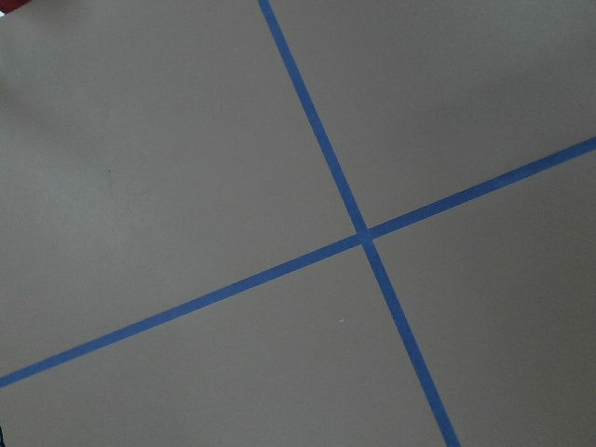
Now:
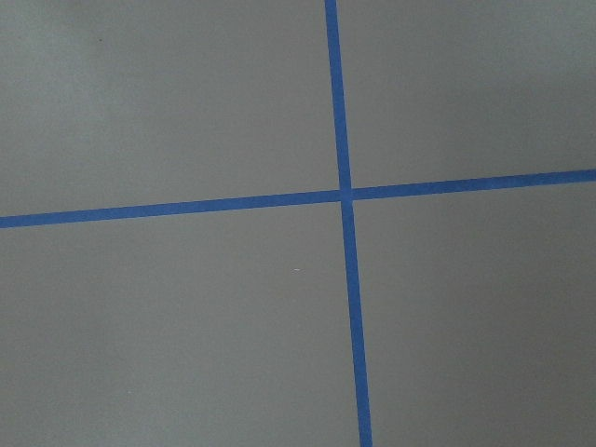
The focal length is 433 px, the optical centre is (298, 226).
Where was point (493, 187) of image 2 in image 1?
[501, 185]
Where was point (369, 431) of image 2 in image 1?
out of view
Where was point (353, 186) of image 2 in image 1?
[368, 227]
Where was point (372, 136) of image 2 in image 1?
[371, 175]
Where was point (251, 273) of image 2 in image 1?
[300, 337]
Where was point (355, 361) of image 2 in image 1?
[426, 395]
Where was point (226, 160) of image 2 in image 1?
[246, 239]
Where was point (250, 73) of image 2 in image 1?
[245, 156]
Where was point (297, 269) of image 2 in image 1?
[341, 320]
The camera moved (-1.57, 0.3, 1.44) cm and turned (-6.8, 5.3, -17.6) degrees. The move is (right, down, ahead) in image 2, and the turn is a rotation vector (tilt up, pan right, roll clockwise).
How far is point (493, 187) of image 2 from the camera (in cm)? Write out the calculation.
In image 1: (501, 185)
Lens distortion: small
Without the rotation = (501, 185) rotated by (6.8, -5.3, 17.6) degrees = (467, 192)
Shift in x = 467 − 493 = -26 px
Pixels from centre = 467 − 298 = 169 px
Depth = (focal length × move right − pixels from centre × move ahead) ÷ shift = (433 × (-1.57) − 169 × 1.44) ÷ (-26) = (-679.81 − 243.36) ÷ (-26) = -923.17 ÷ (-26) = 35.5 cm
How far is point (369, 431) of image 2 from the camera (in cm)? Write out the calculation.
In image 1: out of view, so can't triangulate
Estimated depth ≈ 34.9 cm
